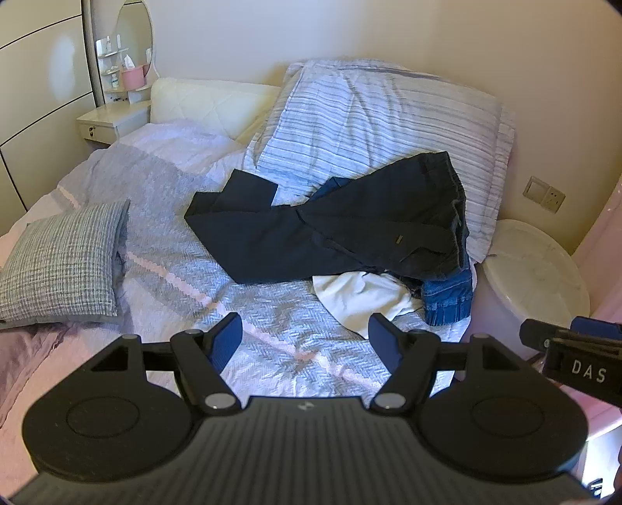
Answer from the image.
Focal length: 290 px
### How much farther off is the spot at (532,178) than the spot at (205,338)? Answer in cm.
around 66.9 cm

### The spot at (441,242) — depth? Answer in cm.
around 60.7 cm

### Say the depth of the spot at (145,40). Answer in cm.
around 100.5 cm

